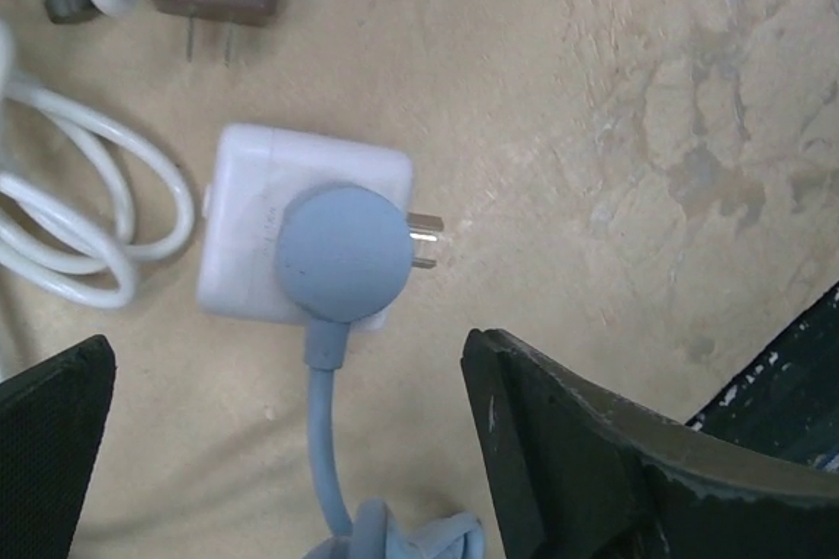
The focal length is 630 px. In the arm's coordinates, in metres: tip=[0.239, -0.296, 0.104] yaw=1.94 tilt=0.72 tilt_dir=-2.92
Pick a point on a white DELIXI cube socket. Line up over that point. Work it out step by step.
White DELIXI cube socket: pixel (275, 161)
Where the gripper would land: (290, 307)
Error right in the image ≈ -0.003 m
Error up in the image ≈ 0.041 m
Image right, in the arm's axes = (cos(yaw), sin(yaw)) = (cos(1.94), sin(1.94)) = (-0.361, 0.933)
Image up, in the arm's axes = (-sin(yaw), cos(yaw)) = (-0.933, -0.361)
Move = error right * image right + error up * image up = -0.003 * (-0.361, 0.933) + 0.041 * (-0.933, -0.361) = (-0.037, -0.018) m
Target = tip + move = (0.239, -0.296) + (-0.037, -0.018) = (0.202, -0.314) m
Distance to move = sqrt((-0.037)^2 + (-0.018)^2) = 0.041 m
Lined up before moving (within 0.02 m)? 0.041 >= 0.02, so no
